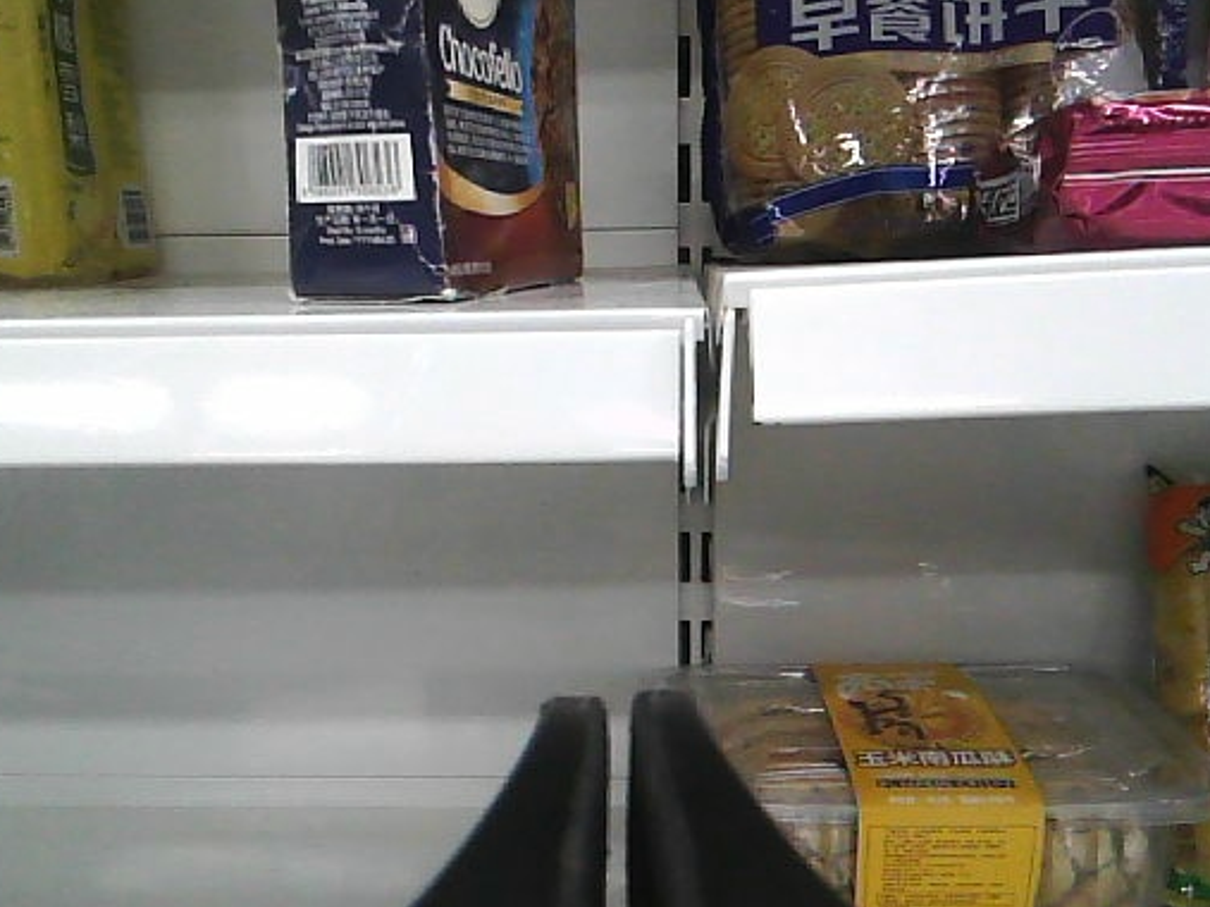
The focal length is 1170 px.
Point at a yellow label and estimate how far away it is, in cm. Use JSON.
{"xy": [951, 800], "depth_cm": 46.4}
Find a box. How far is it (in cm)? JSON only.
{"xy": [430, 60], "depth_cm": 28.2}
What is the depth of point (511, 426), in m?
0.259
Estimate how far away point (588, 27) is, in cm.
55.4
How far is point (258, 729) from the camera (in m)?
0.653
